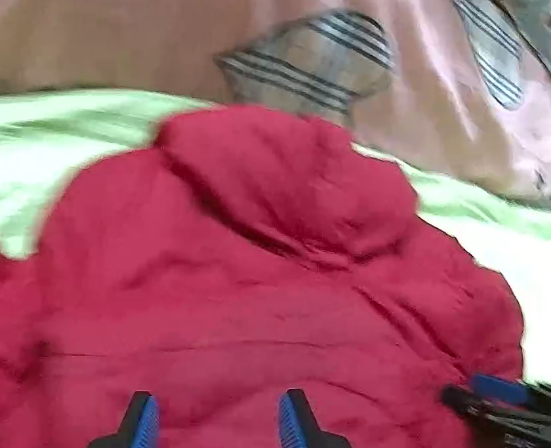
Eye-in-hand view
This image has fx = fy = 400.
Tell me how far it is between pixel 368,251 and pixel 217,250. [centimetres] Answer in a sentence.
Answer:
A string stretched from pixel 368,251 to pixel 217,250 would measure 12.1 centimetres.
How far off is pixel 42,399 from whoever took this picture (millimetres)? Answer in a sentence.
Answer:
Pixel 42,399 has a depth from the camera of 147 millimetres.
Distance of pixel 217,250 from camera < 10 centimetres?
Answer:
Nope.
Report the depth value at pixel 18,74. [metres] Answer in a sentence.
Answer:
Looking through the camera, pixel 18,74 is about 0.286 metres away.
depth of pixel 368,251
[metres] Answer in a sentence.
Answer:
The estimated depth of pixel 368,251 from the camera is 0.305 metres.
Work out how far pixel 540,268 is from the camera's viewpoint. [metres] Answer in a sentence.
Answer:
The range from the camera to pixel 540,268 is 0.572 metres.
